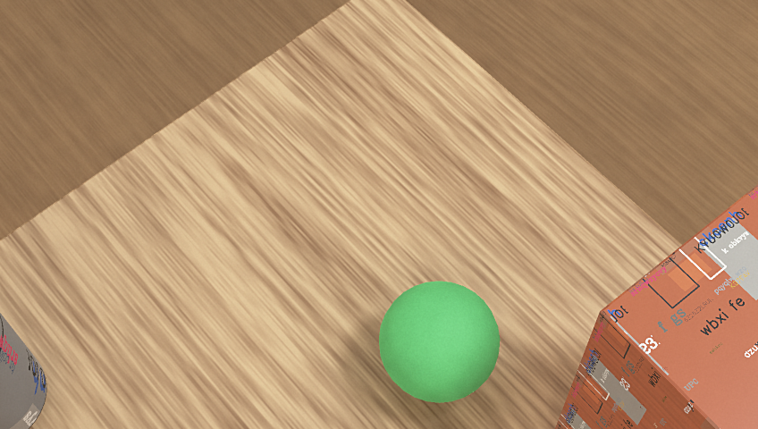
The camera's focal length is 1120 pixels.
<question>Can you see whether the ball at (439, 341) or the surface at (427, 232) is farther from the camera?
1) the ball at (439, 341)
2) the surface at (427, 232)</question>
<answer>2</answer>
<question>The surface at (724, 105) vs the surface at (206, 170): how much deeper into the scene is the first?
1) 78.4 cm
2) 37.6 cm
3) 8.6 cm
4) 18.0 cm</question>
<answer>1</answer>
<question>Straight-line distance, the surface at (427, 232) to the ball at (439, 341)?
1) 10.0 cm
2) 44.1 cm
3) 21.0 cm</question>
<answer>1</answer>
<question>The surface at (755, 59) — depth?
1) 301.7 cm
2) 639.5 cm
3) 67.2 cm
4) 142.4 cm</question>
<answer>4</answer>
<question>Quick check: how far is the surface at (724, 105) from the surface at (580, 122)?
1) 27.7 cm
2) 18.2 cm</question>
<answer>2</answer>
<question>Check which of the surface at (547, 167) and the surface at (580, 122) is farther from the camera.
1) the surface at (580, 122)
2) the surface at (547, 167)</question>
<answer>1</answer>
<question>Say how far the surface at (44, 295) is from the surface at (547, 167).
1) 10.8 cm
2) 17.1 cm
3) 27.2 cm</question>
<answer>3</answer>
